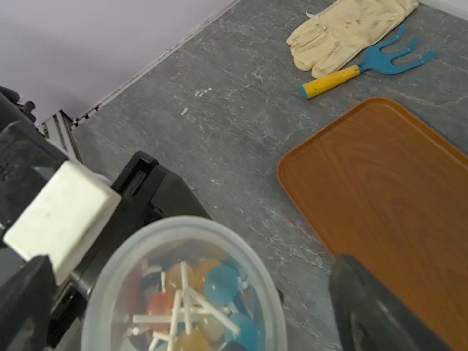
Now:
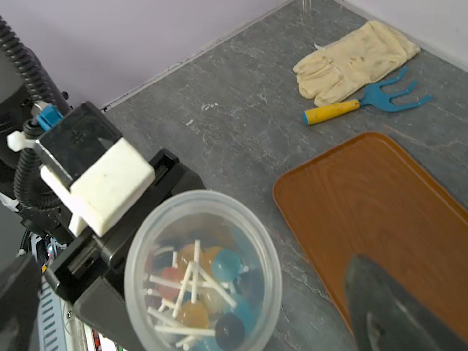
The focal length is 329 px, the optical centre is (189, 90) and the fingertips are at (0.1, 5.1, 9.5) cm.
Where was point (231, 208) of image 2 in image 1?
[209, 231]
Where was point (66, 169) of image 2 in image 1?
out of view
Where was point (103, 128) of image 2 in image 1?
[40, 154]
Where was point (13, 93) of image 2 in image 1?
out of view
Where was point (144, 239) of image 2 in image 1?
[109, 283]
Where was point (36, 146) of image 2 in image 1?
out of view
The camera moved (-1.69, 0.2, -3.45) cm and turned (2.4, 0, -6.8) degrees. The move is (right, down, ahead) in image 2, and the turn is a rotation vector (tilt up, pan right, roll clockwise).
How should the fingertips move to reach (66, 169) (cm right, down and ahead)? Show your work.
Same point in image 1: out of view, so can't triangulate
Depth ~ 14.5 cm
Right of the camera ~ -5.4 cm
Down from the camera ~ 3.2 cm
From the fingertips = (right, down, depth) - fingertips = (-5.4, 3.2, 14.5) - (0.1, 5.1, 9.5) = (-5.5, -1.9, 5.0) cm
Would closing now pinch that exact spot? no
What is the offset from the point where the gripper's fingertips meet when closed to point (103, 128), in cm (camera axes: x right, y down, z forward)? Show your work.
Same point in image 1: (40, 154)
Lens distortion: small
With the camera's turn undone = (40, 154) rotated by (-2.4, 0, 6.8) degrees = (31, 150)
Disparity in x = 31 - 103 = -72 px
Pixels from centre = 31 - 189 = -158 px
Depth = (focal length * move right - pixels from centre * move ahead) / disparity = (329 * (-1.69) - (-158) * (-3.45)) / (-72) = (-556.01 - 545.1) / (-72) = -1101.11 / (-72) = 15.3 cm
Right of the camera ~ -4.0 cm
Down from the camera ~ 1.6 cm
From the fingertips = (right, down, depth) - fingertips = (-4.0, 1.6, 15.3) - (0.1, 5.1, 9.5) = (-4.1, -3.5, 5.8) cm
Would closing now pinch that exact spot? no
